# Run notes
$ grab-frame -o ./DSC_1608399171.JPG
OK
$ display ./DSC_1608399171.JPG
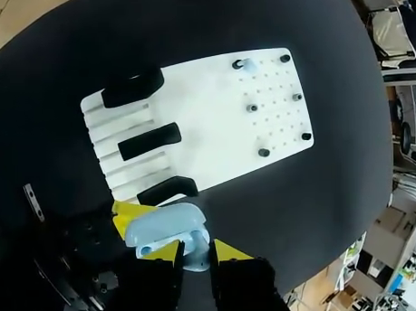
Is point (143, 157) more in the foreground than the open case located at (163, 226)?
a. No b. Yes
a
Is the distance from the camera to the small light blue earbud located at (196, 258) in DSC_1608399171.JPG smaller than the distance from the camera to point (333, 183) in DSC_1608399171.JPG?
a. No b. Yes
b
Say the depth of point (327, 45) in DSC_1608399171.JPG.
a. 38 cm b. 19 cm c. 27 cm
c
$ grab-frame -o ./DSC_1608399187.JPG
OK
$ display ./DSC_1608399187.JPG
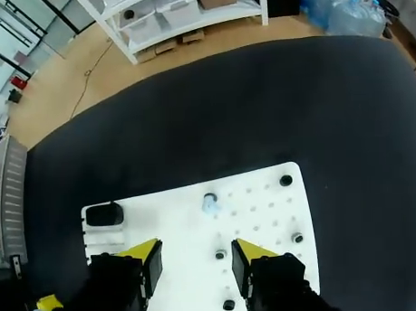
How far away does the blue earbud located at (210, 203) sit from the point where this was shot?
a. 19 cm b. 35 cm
a
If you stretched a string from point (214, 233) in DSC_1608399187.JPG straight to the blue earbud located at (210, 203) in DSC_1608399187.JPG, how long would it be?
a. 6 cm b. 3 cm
b
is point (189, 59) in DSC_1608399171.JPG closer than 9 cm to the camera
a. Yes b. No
b
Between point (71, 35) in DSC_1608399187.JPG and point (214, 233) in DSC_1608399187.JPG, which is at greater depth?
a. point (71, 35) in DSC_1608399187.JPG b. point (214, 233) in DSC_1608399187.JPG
a
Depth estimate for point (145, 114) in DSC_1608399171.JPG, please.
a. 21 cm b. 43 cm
a
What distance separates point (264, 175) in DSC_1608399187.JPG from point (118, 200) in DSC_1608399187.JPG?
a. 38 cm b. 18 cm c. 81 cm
b
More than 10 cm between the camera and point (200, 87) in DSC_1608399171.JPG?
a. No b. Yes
b
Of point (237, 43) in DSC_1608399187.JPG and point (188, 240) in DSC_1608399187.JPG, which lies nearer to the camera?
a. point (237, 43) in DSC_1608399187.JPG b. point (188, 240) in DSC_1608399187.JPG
b
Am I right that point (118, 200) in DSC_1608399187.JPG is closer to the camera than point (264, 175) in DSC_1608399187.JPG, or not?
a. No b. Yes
a
